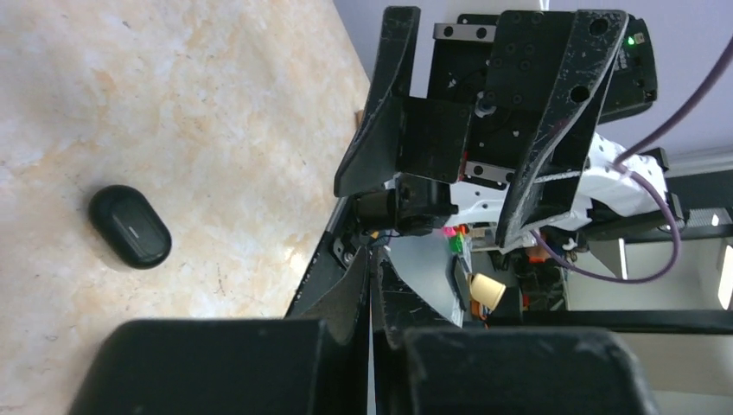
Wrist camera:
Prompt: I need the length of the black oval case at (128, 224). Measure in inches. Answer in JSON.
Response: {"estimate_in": 2.5}

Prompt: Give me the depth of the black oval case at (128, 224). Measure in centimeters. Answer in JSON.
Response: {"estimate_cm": 26.2}

